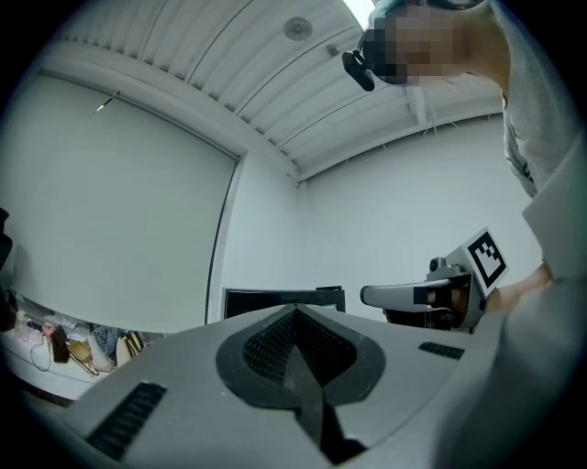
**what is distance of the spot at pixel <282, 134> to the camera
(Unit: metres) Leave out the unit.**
1.620

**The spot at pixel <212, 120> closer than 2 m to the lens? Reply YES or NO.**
YES.

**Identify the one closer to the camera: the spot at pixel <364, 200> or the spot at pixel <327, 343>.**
spot at pixel <327, 343>

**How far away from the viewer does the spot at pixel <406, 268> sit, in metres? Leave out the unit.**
1.053

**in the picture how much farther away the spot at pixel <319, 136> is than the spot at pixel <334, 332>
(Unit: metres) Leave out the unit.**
1.558

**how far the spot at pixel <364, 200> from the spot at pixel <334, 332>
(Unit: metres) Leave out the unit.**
1.736

